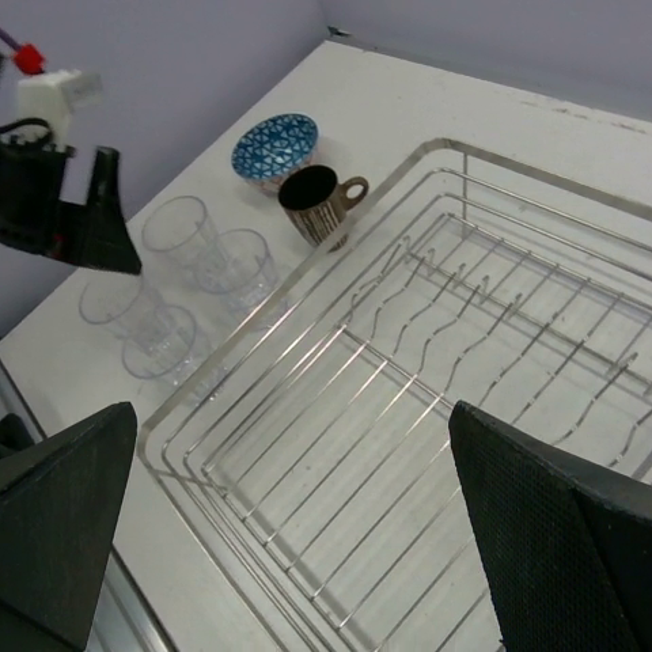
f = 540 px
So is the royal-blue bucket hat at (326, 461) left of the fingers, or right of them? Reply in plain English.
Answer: The camera can't see the royal-blue bucket hat from here.
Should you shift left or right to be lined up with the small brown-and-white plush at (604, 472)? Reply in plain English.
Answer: The camera can't see the small brown-and-white plush from here.
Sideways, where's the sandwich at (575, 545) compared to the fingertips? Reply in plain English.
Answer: No sandwich in view, so I can't say.
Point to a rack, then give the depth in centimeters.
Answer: (391, 408), 49.7 cm
